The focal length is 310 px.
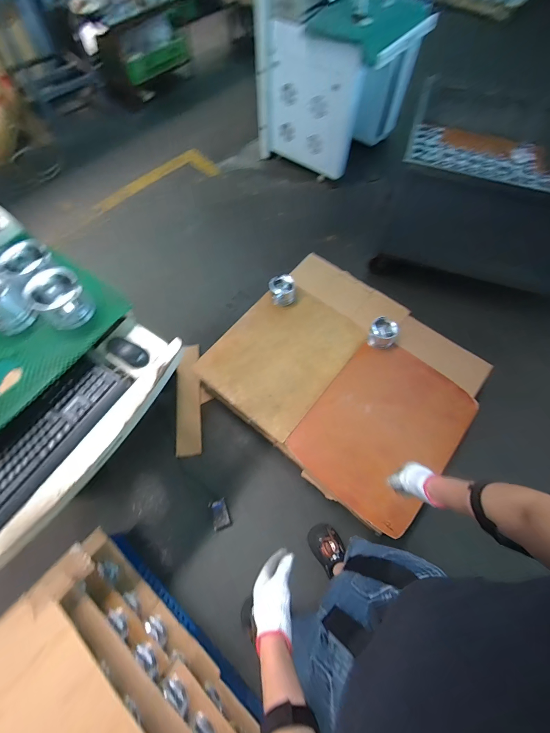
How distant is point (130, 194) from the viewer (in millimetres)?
2229

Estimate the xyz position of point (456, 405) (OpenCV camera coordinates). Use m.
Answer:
(0.763, 0.165, 1.301)

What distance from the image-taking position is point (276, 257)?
2001mm

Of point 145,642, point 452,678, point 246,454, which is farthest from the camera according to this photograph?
point 246,454

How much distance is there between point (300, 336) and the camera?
4.758 ft

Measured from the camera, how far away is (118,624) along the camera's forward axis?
0.903 metres

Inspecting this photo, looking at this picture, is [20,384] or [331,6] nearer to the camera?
[20,384]

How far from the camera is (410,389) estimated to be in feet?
4.423

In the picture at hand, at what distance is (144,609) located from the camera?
101.0 centimetres

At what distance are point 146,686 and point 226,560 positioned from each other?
46.3 centimetres

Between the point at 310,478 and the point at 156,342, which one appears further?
the point at 310,478

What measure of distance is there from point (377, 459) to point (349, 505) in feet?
0.664

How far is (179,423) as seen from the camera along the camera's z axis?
4.776ft

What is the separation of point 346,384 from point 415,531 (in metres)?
0.596

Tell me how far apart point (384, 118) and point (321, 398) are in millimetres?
2141

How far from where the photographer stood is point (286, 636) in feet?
1.485

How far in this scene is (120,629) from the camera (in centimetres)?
89.5

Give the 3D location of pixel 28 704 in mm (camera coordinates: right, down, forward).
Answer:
(-557, 764, 699)

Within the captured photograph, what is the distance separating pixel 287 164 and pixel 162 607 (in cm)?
271.3

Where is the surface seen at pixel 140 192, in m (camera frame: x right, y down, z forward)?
(-0.969, -1.252, 2.224)

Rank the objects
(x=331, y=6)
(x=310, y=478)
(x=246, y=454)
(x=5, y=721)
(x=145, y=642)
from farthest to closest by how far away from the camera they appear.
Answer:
(x=331, y=6) > (x=246, y=454) > (x=310, y=478) > (x=145, y=642) > (x=5, y=721)

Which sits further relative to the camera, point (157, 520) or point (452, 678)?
point (157, 520)

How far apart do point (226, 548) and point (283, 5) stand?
2.653m
